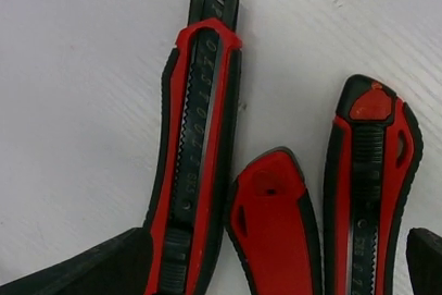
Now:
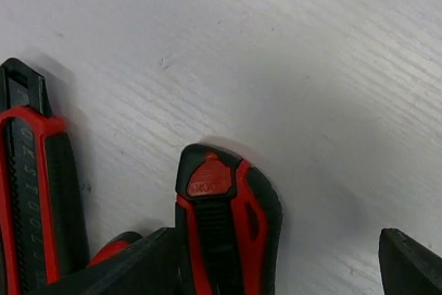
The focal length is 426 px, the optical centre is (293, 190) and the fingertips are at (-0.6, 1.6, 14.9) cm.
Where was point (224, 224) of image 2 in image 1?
[377, 147]
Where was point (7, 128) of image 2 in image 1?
[194, 38]
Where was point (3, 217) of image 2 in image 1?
[174, 117]
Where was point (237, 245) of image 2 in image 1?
[383, 168]
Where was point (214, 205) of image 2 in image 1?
[371, 129]
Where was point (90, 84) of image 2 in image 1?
[267, 11]
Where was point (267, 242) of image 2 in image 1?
[409, 168]
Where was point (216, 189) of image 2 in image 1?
[376, 116]
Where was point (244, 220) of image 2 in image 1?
[395, 146]
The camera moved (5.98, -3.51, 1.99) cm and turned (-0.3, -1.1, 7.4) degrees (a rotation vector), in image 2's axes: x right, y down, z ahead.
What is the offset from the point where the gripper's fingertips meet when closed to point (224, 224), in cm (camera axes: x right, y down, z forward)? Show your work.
Match in image 1: (377, 147)
Lens distortion: small
Corrected for the turn = (377, 147) rotated by (0.3, 1.1, -7.4) degrees = (379, 134)
Shift in x = 379 − 224 = 155 px
Pixels from centre = 379 − 293 = 86 px
Depth = (focal length × move right − pixels from centre × move ahead) / shift = (426 × 5.98 − 86 × 1.99) / 155 = (2547.48 − 171.14) / 155 = 2376.34 / 155 = 15.3 cm
Right of the camera = (x − centre x) × depth / focal length = (224 − 293) × 15.3 / 426 = -2.5 cm
Down from the camera = (y − centre y) × depth / focal length = (224 − 190) × 15.3 / 426 = 1.2 cm
Offset = (right, down, depth) − fingertips = (-2.5, 1.2, 15.3) − (-0.6, 1.6, 14.9) = (-1.9, -0.4, 0.4) cm
Between the fingers? maybe
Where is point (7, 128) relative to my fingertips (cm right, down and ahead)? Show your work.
Match in image 1: (194, 38)
Lens distortion: small
Corrected for the turn = (194, 38) rotated by (0.3, 1.1, -7.4) degrees = (184, 50)
Shift in x = 184 − 7 = 177 px
Pixels from centre = 184 − 293 = -109 px
Depth = (focal length × move right − pixels from centre × move ahead) / shift = (426 × 5.98 − (-109) × 1.99) / 177 = (2547.48 − (-216.91)) / 177 = 2764.39 / 177 = 15.6 cm
Right of the camera ≈ -10.7 cm
Down from the camera ≈ -2.3 cm
Offset = (right, down, depth) − fingertips = (-10.7, -2.3, 15.6) − (-0.6, 1.6, 14.9) = (-10.1, -3.9, 0.7) cm
Between the fingers? no
